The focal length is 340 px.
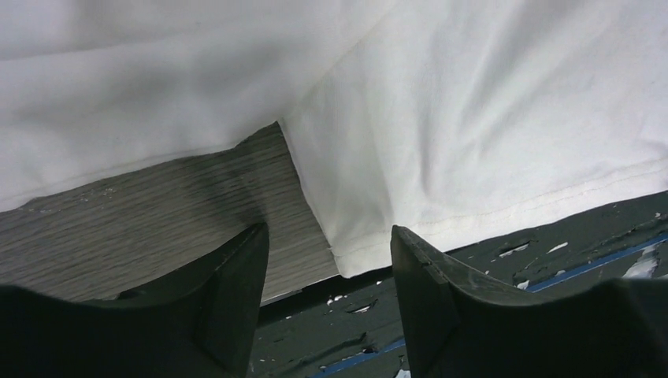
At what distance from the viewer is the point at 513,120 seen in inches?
5.76

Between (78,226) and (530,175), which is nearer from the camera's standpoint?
(78,226)

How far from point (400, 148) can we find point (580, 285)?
18.9cm

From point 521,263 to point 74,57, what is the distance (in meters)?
0.23

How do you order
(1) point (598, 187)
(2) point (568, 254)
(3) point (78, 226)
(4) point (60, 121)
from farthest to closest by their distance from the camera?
(2) point (568, 254)
(1) point (598, 187)
(3) point (78, 226)
(4) point (60, 121)

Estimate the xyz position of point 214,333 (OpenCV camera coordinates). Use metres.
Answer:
(-0.029, 0.035, 0.082)

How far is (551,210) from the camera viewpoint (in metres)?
0.18

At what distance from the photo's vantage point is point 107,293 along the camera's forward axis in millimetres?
145

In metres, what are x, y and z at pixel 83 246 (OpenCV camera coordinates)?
(-0.097, 0.022, 0.131)

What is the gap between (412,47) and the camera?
11.1 centimetres

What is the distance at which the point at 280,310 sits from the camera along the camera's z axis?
178 millimetres

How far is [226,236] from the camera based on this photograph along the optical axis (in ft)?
0.48

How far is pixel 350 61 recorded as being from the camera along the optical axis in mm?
110

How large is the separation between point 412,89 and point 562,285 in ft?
0.64

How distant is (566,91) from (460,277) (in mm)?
107

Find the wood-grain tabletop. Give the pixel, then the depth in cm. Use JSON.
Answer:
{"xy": [142, 213], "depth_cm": 13.0}

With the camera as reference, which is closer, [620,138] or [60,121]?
[60,121]

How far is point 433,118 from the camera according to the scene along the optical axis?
13.6 centimetres
